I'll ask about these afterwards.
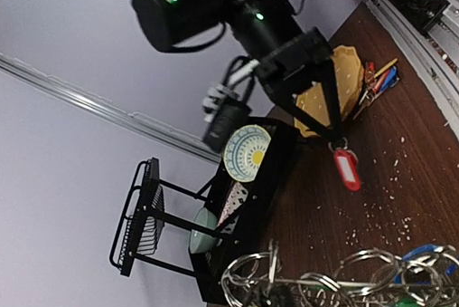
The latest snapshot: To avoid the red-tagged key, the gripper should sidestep left.
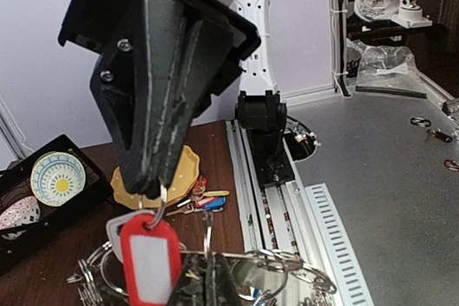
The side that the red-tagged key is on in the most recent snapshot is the left.
